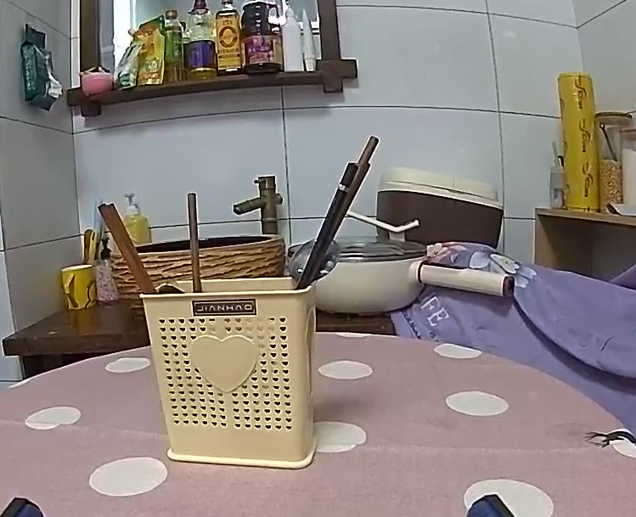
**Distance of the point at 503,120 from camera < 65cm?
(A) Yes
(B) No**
B

